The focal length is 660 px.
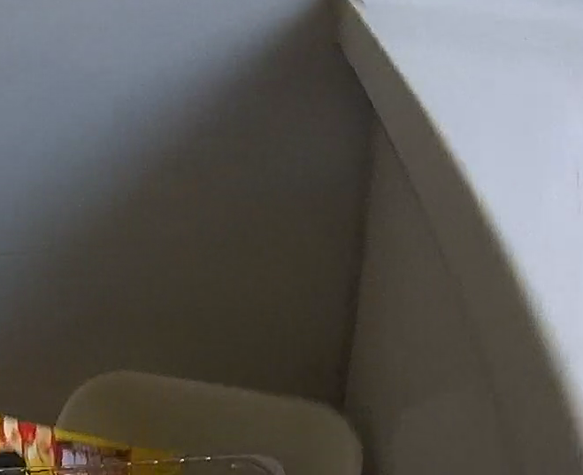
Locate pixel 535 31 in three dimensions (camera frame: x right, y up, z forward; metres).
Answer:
(0.117, 0.101, 0.288)

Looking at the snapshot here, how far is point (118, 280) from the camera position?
47.6 cm

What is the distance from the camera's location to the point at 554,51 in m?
0.268

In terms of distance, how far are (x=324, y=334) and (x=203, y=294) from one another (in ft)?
0.351

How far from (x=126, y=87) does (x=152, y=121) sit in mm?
29

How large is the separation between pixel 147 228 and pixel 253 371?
16.6cm

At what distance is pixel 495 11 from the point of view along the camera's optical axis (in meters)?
0.305

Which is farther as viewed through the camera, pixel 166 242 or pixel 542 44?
pixel 166 242

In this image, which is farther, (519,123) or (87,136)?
(87,136)

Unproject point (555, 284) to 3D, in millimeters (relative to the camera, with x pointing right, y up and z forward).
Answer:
(64, -8, 150)

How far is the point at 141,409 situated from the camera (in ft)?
1.579

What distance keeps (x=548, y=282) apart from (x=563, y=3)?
25.5 centimetres

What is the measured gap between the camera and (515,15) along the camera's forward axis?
0.304 m

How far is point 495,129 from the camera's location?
0.677 feet

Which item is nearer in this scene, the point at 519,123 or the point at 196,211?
the point at 519,123

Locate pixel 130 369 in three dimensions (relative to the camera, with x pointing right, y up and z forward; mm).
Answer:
(-132, -108, 521)

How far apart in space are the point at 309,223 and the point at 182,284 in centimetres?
10.5

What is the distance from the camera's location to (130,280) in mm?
478

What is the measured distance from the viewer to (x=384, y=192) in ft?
1.429

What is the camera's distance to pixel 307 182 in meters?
0.448

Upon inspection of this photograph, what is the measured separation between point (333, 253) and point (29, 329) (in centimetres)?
24.3
